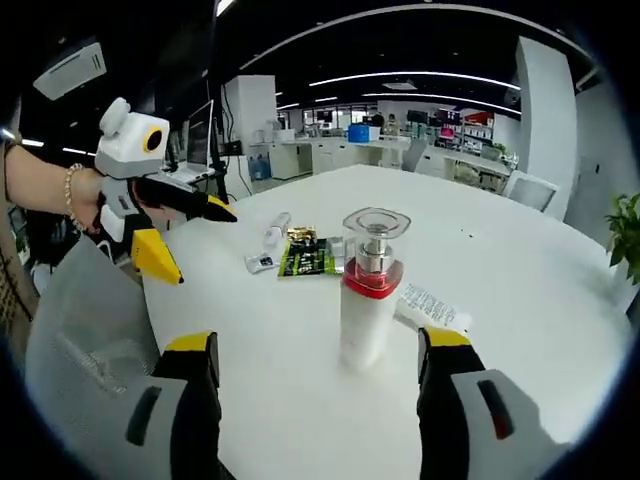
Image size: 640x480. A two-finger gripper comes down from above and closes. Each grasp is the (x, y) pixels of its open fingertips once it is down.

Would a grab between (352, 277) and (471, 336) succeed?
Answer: No

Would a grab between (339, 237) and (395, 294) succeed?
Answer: Yes

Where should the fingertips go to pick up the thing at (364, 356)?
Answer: [[326, 254], [419, 263]]

